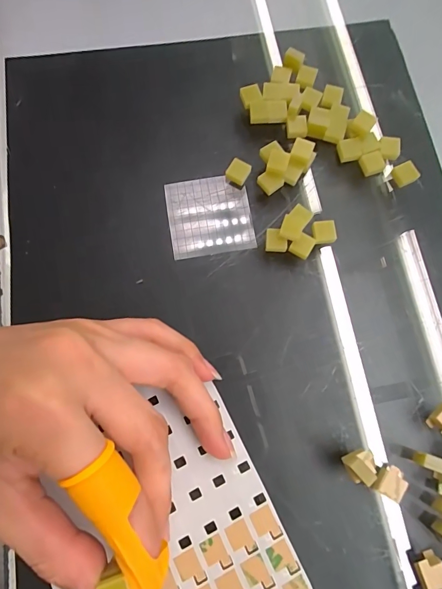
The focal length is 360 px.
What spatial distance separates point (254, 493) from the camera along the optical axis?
0.155 m

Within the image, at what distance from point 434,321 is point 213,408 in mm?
658

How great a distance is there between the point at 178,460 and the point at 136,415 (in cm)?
4.4

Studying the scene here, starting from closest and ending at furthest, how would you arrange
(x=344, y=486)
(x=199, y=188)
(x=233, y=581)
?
(x=233, y=581), (x=344, y=486), (x=199, y=188)

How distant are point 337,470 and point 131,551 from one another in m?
0.105

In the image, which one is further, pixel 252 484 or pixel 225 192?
pixel 225 192

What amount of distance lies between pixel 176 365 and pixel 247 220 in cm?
251.1

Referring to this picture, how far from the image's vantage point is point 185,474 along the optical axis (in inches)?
6.18

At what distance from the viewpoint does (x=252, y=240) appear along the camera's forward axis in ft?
8.433

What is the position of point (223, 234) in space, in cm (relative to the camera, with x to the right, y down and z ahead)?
(1.7, -44.1, 261.6)

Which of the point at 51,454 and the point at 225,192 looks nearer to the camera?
the point at 51,454

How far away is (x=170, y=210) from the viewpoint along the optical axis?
8.852 feet

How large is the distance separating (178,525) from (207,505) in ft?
0.047

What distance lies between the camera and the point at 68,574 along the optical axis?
118 mm

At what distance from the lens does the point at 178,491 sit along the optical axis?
6.10 inches

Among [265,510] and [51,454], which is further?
[265,510]

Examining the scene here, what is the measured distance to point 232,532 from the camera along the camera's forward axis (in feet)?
0.497

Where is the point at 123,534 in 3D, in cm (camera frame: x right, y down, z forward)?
(-3.1, 7.6, 11.4)

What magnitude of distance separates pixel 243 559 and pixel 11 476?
9.8 centimetres

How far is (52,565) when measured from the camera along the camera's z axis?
0.118 metres

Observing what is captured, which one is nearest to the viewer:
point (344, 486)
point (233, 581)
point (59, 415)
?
point (59, 415)

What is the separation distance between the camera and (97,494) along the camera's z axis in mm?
110

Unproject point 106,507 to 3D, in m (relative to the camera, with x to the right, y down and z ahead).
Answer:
(-0.036, 0.066, 0.111)
